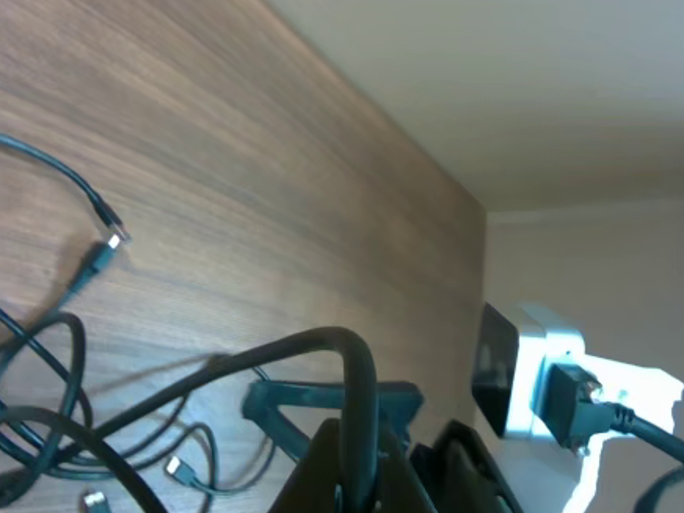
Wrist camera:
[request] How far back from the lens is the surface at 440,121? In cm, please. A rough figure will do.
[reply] 76 centimetres, roughly.
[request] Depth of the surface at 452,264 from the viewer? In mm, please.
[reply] I'd estimate 927 millimetres.
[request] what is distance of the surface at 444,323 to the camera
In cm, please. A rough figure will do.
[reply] About 89 centimetres from the camera.
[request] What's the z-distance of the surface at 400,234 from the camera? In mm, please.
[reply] That's 785 millimetres.
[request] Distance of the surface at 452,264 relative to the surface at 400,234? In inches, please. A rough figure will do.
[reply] I'd say 7 inches.
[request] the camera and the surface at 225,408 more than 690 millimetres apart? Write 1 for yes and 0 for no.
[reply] 0
